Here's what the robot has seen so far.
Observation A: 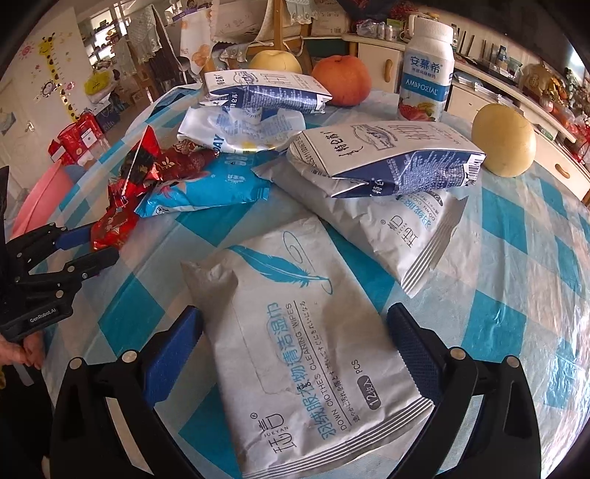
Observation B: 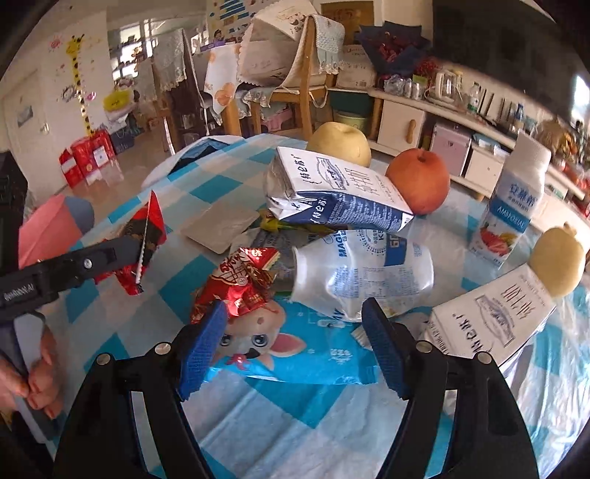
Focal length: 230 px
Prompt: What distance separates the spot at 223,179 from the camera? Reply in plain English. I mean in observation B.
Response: Roughly 298 mm from the viewpoint.

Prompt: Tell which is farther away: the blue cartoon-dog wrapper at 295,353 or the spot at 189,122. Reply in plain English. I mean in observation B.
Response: The spot at 189,122 is farther.

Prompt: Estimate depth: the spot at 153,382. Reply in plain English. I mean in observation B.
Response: 50 mm, roughly.

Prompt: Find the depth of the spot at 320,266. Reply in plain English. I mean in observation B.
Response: About 124 mm from the camera.

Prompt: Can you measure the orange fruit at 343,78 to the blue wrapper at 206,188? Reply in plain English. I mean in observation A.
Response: Estimated: 199 mm.

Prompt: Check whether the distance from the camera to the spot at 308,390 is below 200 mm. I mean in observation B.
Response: Yes.

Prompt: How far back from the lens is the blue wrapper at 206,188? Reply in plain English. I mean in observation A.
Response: That's 152 mm.

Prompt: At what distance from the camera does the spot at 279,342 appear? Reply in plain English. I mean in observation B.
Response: Around 116 mm.

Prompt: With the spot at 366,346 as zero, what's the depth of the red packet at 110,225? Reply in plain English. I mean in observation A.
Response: Estimated 55 mm.

